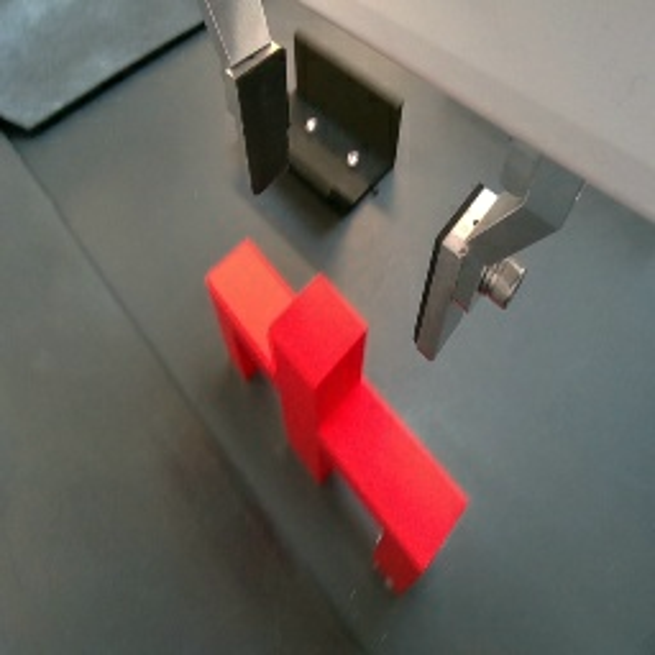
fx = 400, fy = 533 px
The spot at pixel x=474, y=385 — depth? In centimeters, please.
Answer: about 26.9 cm
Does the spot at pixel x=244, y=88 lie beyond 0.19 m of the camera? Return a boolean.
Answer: false
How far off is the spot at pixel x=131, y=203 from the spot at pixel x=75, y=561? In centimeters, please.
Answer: about 24.8 cm
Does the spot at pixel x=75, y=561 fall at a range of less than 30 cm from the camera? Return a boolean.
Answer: true
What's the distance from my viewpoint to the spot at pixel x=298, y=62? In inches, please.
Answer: about 14.6 in
